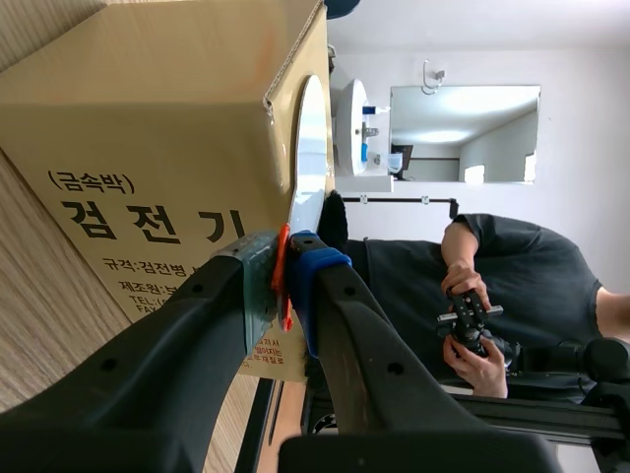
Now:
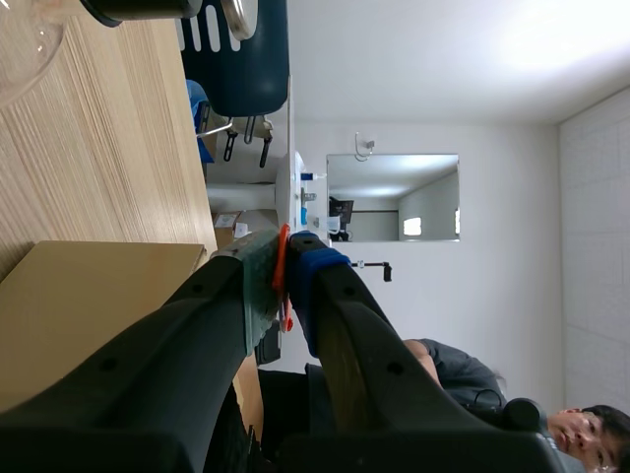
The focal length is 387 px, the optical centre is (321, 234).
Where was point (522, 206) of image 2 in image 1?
[611, 146]
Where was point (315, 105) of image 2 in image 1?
[381, 30]
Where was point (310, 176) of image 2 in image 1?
[372, 110]
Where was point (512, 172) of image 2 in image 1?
[603, 107]
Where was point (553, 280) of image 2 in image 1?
out of view
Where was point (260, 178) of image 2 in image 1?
hidden
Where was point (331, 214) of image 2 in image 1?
[392, 152]
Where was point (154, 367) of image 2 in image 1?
on the gripper
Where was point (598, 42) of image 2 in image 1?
out of view
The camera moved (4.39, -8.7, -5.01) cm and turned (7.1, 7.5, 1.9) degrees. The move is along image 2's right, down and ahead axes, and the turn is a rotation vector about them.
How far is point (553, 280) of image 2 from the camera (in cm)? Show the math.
In image 1: out of view, so can't triangulate
Depth by eye ≈ 244.0 cm
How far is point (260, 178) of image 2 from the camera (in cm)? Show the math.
In image 1: hidden, so can't triangulate
Depth by eye ≈ 243.5 cm
